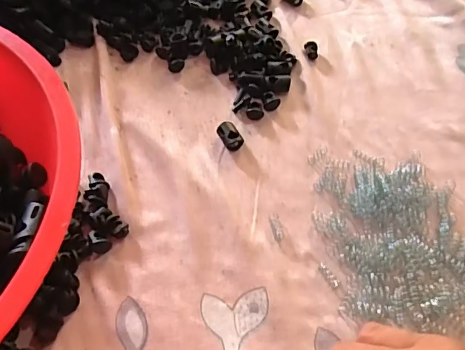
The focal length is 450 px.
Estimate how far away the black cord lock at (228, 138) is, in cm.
31.9
